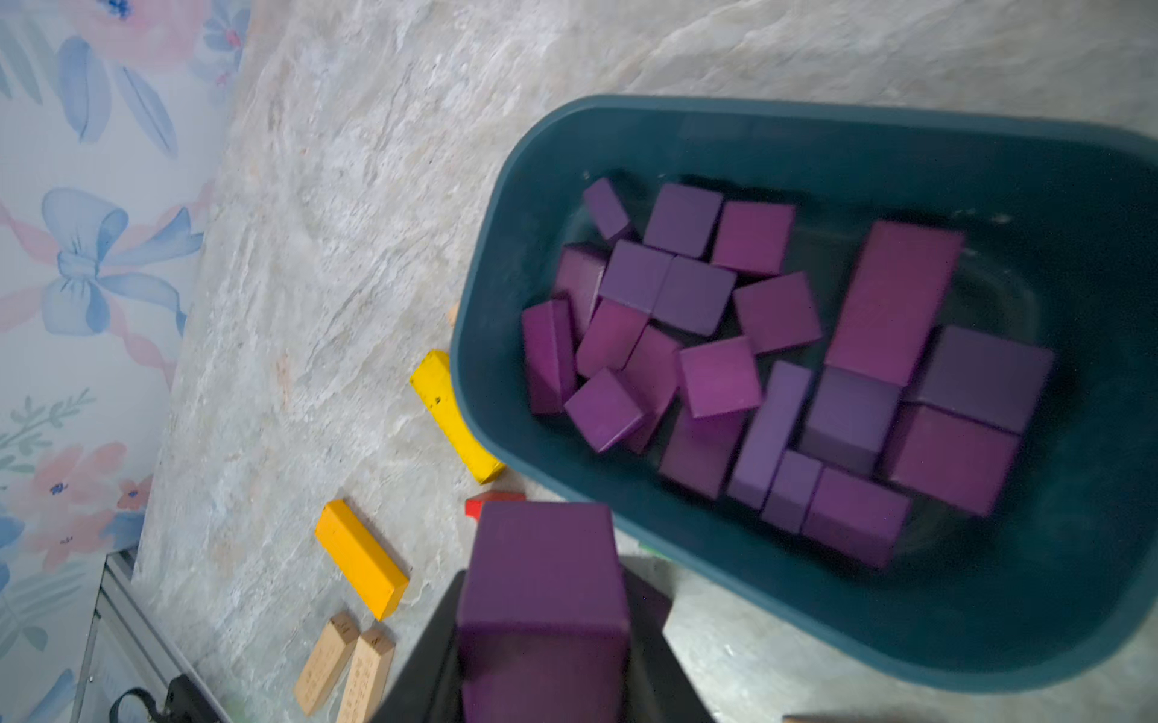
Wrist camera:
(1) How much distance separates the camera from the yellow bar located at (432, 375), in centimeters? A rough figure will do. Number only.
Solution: 26
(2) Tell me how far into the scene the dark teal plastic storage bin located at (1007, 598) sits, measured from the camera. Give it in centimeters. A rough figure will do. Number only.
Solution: 13
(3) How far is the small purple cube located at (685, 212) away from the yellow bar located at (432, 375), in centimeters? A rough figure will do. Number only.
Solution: 17
